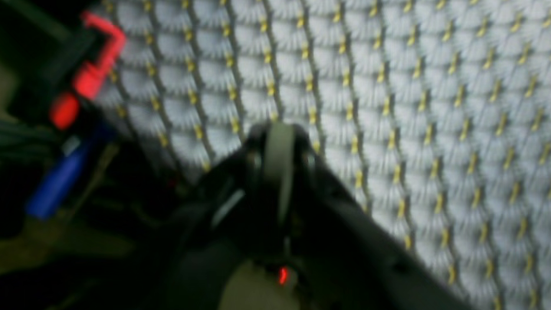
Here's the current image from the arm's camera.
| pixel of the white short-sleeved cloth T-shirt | not in frame |
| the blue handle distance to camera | 270 mm |
